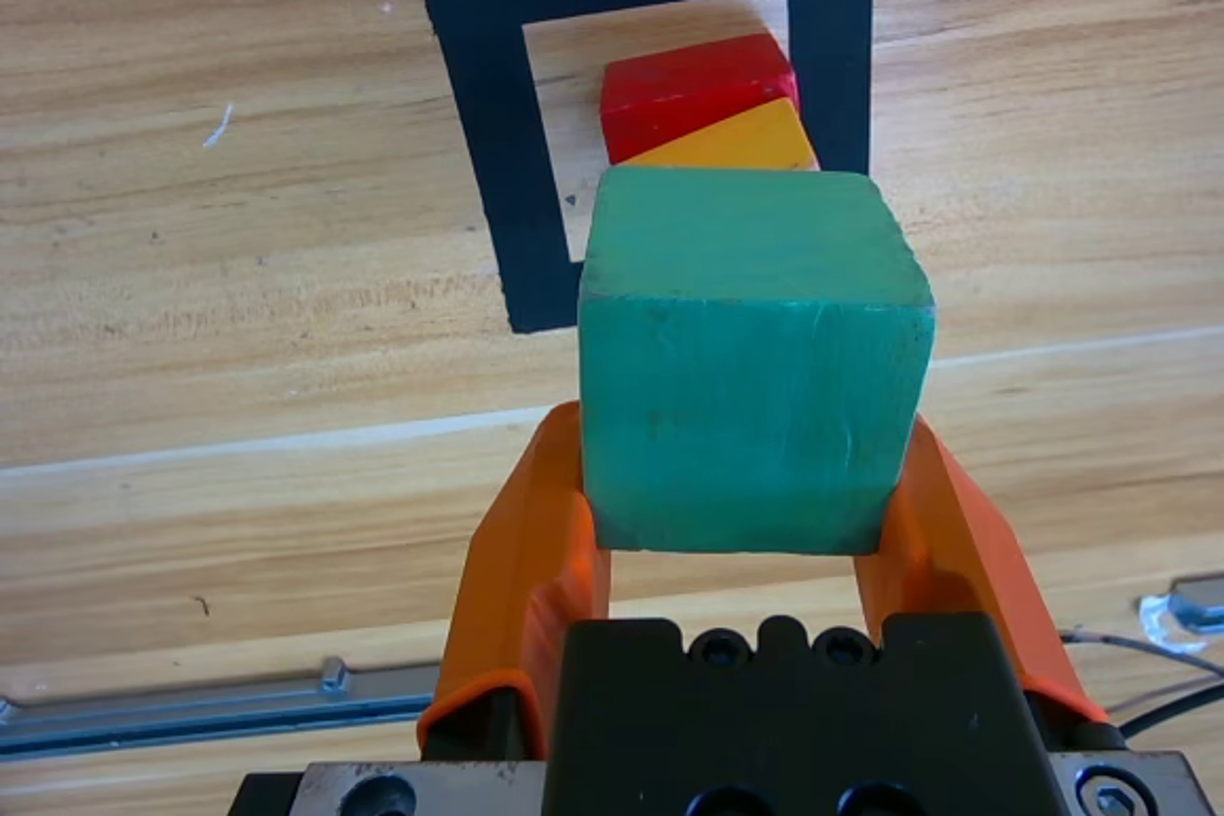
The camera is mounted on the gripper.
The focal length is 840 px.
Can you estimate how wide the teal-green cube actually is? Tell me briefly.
Something like 0.042m.
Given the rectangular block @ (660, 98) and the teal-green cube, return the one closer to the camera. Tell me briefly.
Going with the teal-green cube.
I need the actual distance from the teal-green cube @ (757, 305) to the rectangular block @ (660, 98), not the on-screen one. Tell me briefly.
Estimated: 0.085m.
